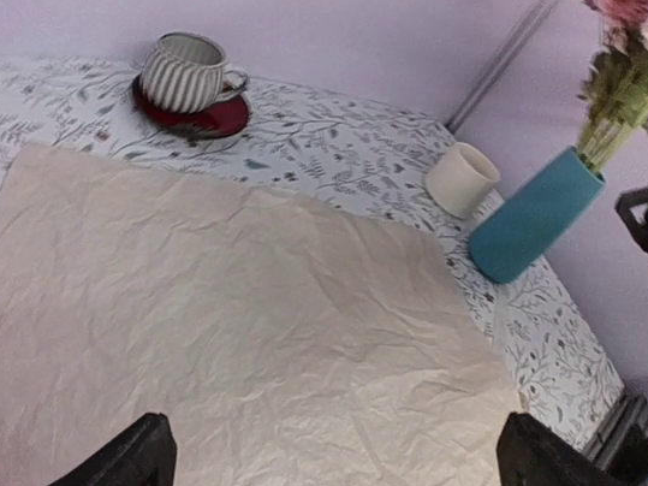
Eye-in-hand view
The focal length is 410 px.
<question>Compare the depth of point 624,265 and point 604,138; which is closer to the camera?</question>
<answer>point 604,138</answer>
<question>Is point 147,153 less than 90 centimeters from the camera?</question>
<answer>yes</answer>
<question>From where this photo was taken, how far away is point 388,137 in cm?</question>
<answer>69.6 centimeters</answer>
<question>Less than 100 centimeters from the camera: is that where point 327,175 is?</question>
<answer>yes</answer>
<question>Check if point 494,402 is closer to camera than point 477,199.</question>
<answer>yes</answer>
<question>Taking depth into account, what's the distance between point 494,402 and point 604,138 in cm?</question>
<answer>34.2 centimeters</answer>
